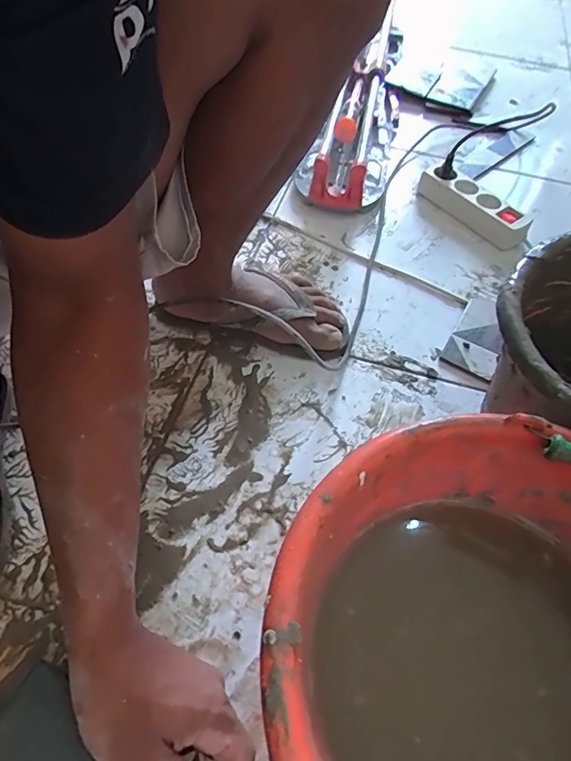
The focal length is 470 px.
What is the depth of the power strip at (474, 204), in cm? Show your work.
Edges: (422, 173), (525, 238)
Real size: about 19.5 cm
Apparent size = sqrt((525 - 422)^2 + (238 - 173)^2) = 122 px
Distance = focal length * real size / apparent size = 470 * 19.5 / 122 = 75.1 cm
